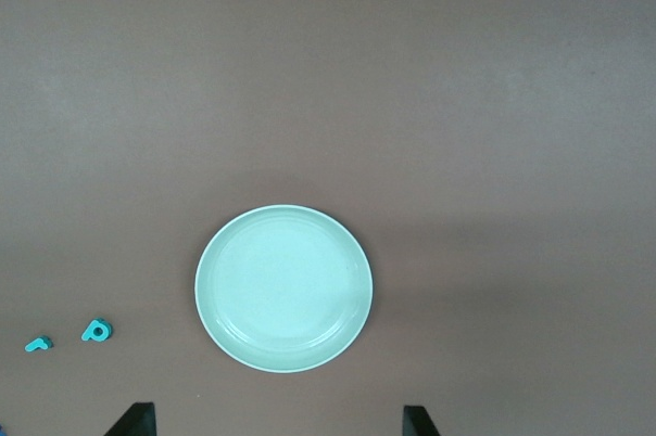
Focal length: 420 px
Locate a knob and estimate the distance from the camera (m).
I can't spot any knob.
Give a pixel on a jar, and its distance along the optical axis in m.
There isn't a jar in this view.
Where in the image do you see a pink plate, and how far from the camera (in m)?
I can't tell, because I don't see any pink plate.
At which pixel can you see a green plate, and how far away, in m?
(284, 287), 0.496 metres
